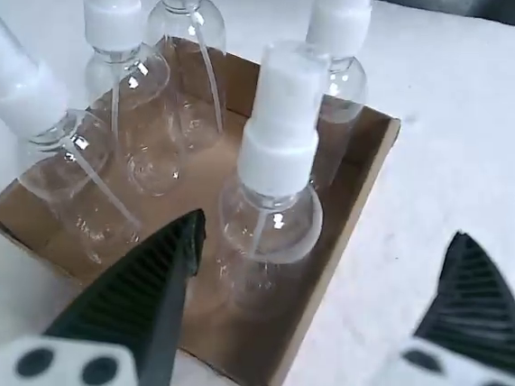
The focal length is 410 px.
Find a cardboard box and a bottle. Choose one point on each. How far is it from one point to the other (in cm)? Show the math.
Cardboard box: pixel (251, 352), depth ≈ 20.0 cm
Bottle: pixel (127, 70), depth ≈ 17.5 cm
Difference across the image ≈ 14.3 cm
Depth difference = 20.0 - 17.5 = 2.5 cm
Total distance = √(difference across the image² + depth difference²) = √(14.3² + 2.5²) = 14.5 cm
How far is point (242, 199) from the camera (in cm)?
13.4
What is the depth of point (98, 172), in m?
0.170
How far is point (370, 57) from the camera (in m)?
0.314
